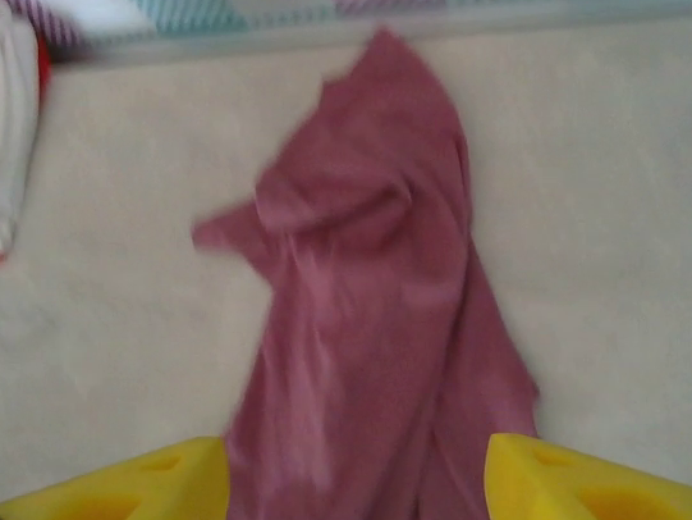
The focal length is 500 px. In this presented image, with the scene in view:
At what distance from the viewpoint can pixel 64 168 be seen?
449mm

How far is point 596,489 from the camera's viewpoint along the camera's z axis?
69 millimetres

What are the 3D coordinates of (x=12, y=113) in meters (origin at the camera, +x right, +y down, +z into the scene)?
(-0.293, -0.128, 0.440)

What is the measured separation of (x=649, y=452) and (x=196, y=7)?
461 millimetres

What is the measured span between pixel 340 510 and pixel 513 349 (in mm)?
149

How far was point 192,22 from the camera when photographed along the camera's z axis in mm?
447

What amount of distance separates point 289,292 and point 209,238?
0.261ft

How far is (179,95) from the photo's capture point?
426 millimetres

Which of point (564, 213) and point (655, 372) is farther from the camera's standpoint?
point (564, 213)

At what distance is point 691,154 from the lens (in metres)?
0.300

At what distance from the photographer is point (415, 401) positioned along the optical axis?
31.7 cm

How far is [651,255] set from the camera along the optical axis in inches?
11.60

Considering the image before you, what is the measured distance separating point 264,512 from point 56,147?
1.197 ft

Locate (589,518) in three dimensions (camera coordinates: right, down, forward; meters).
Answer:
(0.030, 0.032, 0.062)

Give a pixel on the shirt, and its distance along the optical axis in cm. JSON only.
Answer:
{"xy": [366, 322], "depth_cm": 33.5}

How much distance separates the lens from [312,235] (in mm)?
333

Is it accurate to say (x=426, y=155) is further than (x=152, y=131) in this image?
No

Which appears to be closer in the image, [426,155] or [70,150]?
[426,155]
